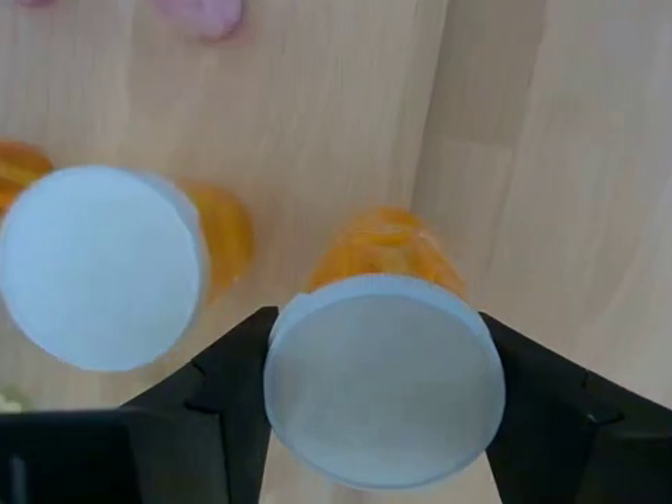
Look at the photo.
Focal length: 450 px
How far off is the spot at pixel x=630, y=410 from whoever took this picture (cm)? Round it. 6 cm
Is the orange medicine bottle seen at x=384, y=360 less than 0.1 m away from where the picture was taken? Yes
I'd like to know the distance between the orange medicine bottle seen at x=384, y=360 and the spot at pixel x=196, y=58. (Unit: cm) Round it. 13 cm
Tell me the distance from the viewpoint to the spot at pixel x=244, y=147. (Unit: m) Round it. 0.16 m
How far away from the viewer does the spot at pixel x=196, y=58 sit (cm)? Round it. 16 cm
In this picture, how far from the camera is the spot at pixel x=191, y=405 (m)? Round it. 0.06 m
